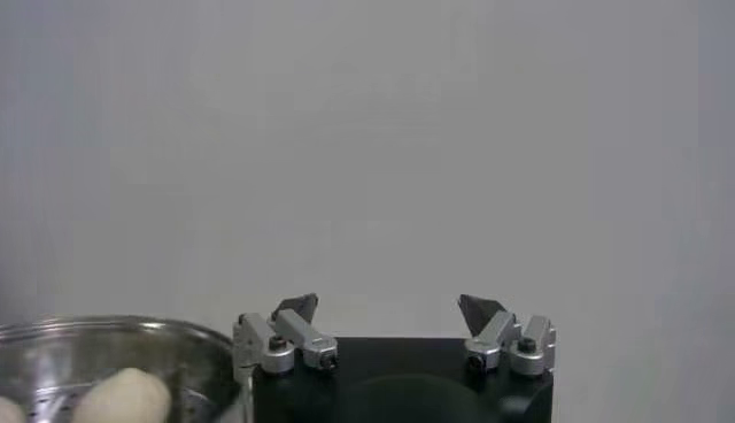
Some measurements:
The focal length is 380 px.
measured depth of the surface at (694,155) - 37.4 centimeters
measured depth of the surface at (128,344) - 41.7 centimeters
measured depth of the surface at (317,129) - 52.9 centimeters
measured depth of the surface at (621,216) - 39.6 centimeters
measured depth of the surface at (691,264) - 37.5 centimeters
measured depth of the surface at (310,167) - 53.4 centimeters
